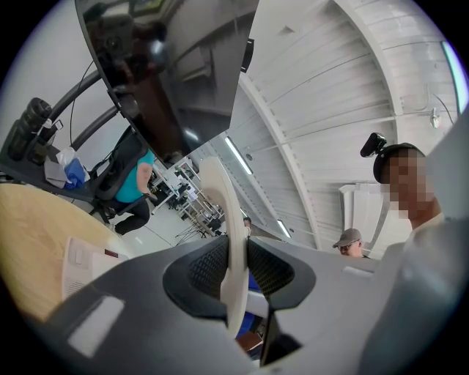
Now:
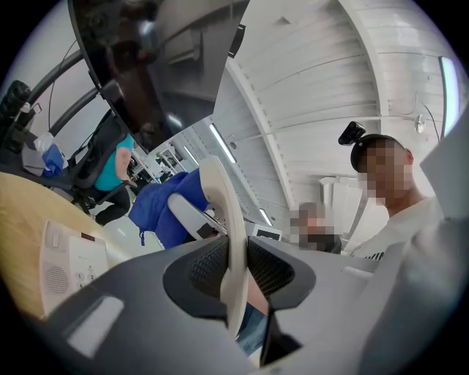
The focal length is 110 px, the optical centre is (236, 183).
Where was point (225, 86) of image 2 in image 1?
[239, 100]
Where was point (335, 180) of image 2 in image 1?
[355, 187]
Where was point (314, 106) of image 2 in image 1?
[328, 112]
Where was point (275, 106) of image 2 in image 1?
[288, 116]
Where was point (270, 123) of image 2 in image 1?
[285, 133]
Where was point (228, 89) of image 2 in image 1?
[241, 103]
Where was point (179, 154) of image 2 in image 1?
[196, 166]
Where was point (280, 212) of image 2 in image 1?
[298, 222]
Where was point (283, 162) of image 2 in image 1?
[300, 171]
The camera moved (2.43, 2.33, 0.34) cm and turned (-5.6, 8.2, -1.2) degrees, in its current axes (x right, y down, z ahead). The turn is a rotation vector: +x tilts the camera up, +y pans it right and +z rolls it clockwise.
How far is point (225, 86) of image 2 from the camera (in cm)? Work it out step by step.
In image 1: (239, 100)
Lens distortion: too large to triangulate
Depth ≈ 188.9 cm
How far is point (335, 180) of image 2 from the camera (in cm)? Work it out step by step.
In image 1: (355, 187)
Lens distortion: too large to triangulate
Depth ≈ 151.9 cm
